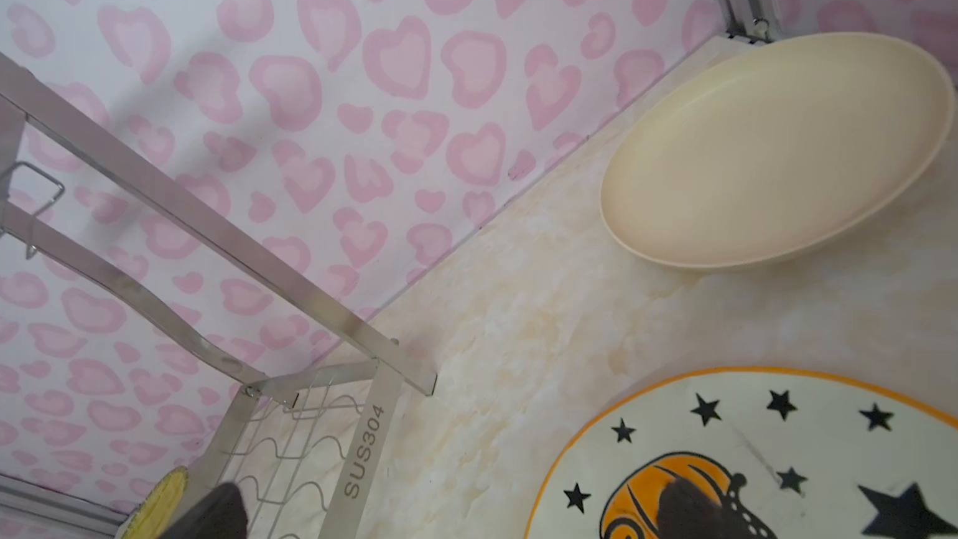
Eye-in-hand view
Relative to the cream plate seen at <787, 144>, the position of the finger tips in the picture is lower.
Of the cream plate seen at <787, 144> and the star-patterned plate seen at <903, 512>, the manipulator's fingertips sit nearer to the star-patterned plate.
